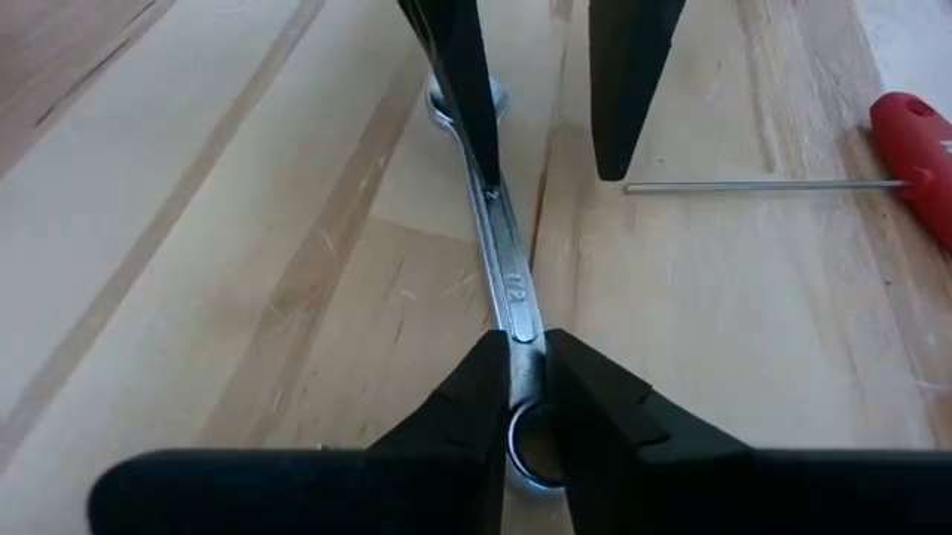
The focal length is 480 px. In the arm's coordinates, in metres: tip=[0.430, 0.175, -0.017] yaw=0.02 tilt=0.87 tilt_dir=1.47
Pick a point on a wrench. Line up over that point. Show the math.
Wrench: pixel (505, 268)
Where the gripper would land: (529, 352)
Error right in the image ≈ -0.008 m
Error up in the image ≈ 0.013 m
Image right, in the arm's axes = (cos(yaw), sin(yaw)) = (cos(0.02), sin(0.02)) = (1.000, 0.020)
Image up, in the arm's axes = (-sin(yaw), cos(yaw)) = (-0.020, 1.000)
Move = error right × image right + error up × image up = -0.008 × (1.000, 0.020) + 0.013 × (-0.020, 1.000) = (-0.008, 0.013) m
New position = tip + move = (0.430, 0.175) + (-0.008, 0.013) = (0.422, 0.188) m
Length of the move = √((-0.008)² + 0.013²) = 0.015 m
Lined up already (within 0.02 m)? 0.015 < 0.02, so yes
